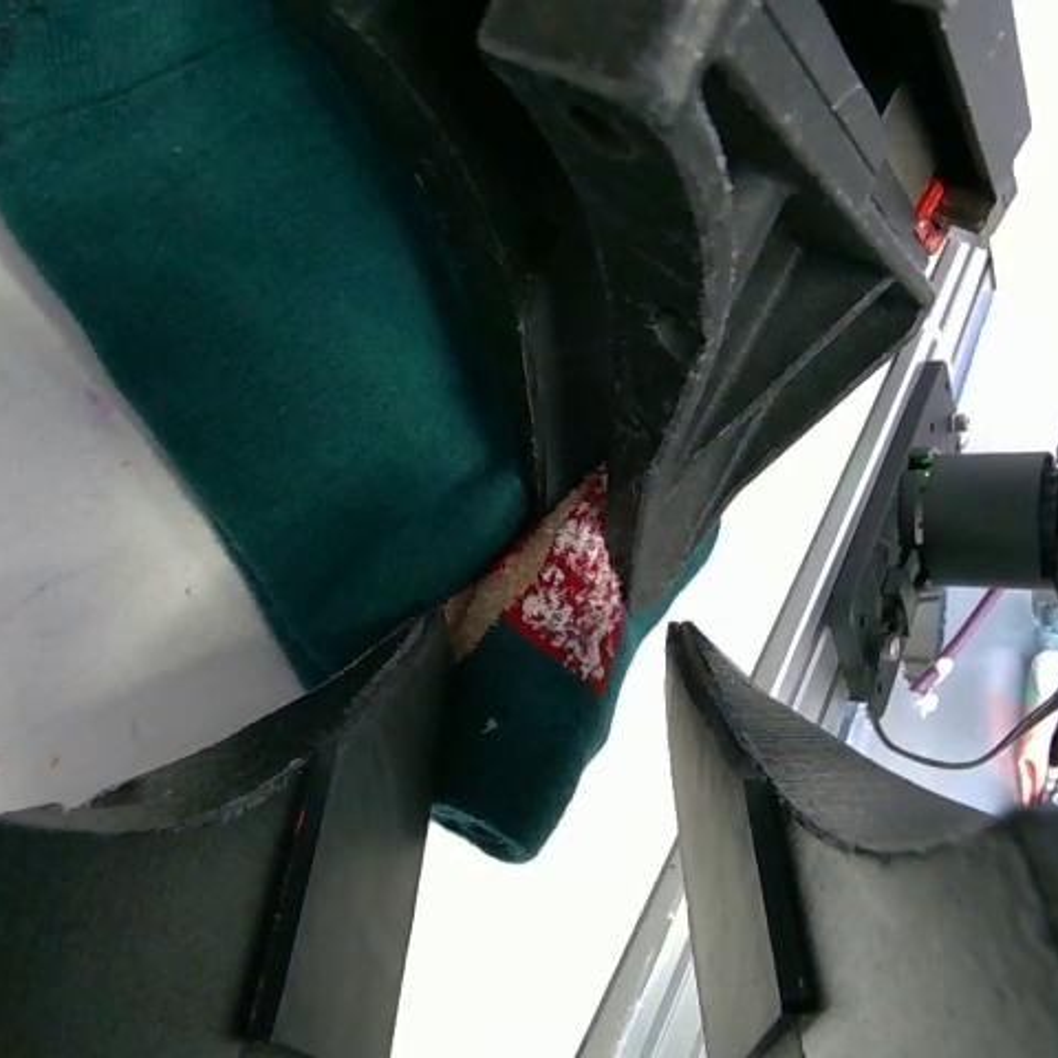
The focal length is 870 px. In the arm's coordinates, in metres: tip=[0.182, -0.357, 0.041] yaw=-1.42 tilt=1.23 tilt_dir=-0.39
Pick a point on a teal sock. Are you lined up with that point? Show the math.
Teal sock: pixel (186, 175)
Going straight down, the gripper lands at: (553, 637)
Offset right in the picture ≈ -0.057 m
Offset up in the picture ≈ 0.066 m
Picture right, in the arm's axes = (cos(yaw), sin(yaw)) = (cos(-1.42), sin(-1.42)) = (0.150, -0.989)
Picture up, in the arm's axes = (-sin(yaw), cos(yaw)) = (0.989, 0.150)
Move = offset right * picture right + offset up * picture up = -0.057 * (0.150, -0.989) + 0.066 * (0.989, 0.150) = (0.057, 0.066) m
Target = tip + move = (0.182, -0.357) + (0.057, 0.066) = (0.239, -0.291) m
Length of the move = sqrt(0.057^2 + 0.066^2) = 0.087 m
Lined up (within 0.02 m)? 0.087 >= 0.02, so no
